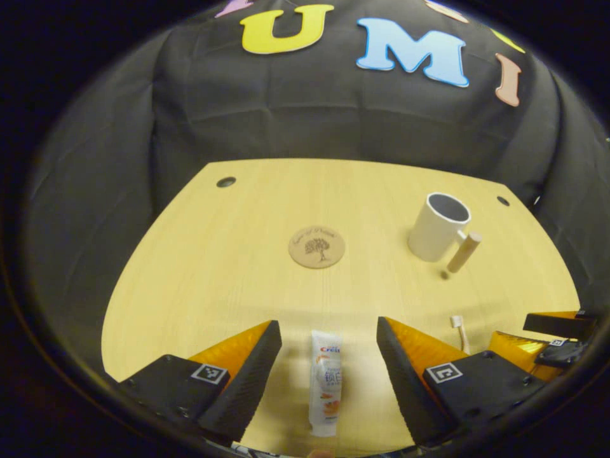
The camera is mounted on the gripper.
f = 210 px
Next, the distance between the coaster at pixel (317, 247) and point (373, 92). (in inches) Number only.
25.9
From where this photo was taken, how far away is point (411, 224)? (in inches) Number only.
15.8
between point (429, 153) and point (444, 207) which is further from camera
point (429, 153)
How far would I have to move to get from point (429, 153) to point (205, 181) in a straight line? (in inches) Number only.
33.0
